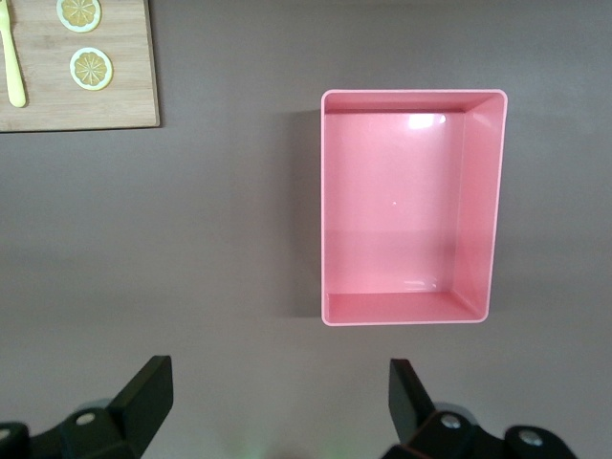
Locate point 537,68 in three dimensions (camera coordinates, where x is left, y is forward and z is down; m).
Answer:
(-0.349, 0.557, -0.247)

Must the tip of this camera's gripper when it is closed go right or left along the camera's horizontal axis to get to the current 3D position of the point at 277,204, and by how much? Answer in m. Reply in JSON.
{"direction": "left", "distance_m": 0.038}

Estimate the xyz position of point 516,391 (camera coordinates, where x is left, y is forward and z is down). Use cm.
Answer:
(-38.0, 66.8, 29.3)

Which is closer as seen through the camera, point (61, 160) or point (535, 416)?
point (61, 160)

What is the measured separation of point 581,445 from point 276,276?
65.9 cm

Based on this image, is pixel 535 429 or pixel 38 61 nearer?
pixel 535 429

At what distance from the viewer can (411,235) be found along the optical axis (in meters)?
0.60

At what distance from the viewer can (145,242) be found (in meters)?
0.60

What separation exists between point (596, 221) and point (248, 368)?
638mm

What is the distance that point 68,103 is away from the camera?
0.55 metres

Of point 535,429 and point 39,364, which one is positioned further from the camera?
point 39,364

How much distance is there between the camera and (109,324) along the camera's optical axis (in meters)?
0.63

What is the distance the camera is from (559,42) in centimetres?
55.0

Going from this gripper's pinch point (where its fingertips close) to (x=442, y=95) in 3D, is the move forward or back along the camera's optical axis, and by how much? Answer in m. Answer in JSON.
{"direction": "forward", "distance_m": 0.305}

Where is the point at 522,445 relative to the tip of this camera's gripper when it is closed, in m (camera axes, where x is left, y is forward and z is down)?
(-0.065, -0.071, -0.005)

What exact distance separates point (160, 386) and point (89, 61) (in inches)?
22.26

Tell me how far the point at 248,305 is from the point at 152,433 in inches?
19.73

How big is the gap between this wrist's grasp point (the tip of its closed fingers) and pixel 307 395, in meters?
0.55

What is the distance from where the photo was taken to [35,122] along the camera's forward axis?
0.55m

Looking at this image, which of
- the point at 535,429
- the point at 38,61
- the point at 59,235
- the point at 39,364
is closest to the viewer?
the point at 535,429

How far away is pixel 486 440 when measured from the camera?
0.338ft

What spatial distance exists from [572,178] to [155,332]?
2.415ft

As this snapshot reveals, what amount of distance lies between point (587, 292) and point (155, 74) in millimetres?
790

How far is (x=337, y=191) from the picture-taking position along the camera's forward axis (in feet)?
1.92

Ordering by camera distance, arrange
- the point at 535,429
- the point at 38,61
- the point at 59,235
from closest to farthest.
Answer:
the point at 535,429 → the point at 38,61 → the point at 59,235

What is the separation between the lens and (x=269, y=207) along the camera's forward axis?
59.3 cm

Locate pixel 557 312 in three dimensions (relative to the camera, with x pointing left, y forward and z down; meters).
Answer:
(-0.434, 0.637, 0.141)
